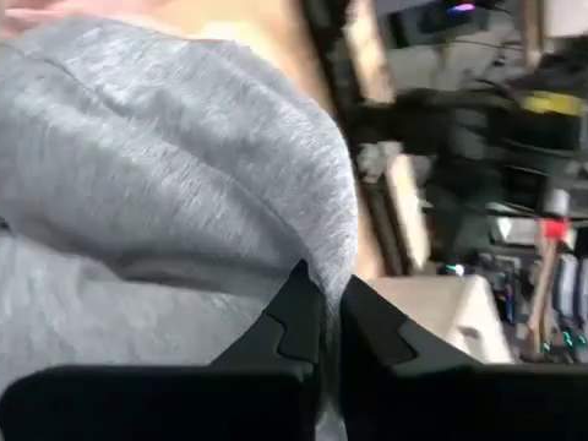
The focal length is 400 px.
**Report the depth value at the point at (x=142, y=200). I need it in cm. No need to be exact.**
Roughly 11 cm

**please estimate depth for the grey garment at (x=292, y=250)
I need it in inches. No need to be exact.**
Roughly 4 in

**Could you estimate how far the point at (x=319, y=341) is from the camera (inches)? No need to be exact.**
Roughly 3 in

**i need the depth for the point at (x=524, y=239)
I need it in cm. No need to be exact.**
Roughly 331 cm

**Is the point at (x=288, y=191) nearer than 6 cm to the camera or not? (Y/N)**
N

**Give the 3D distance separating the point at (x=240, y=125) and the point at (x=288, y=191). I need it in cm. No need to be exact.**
Roughly 3 cm

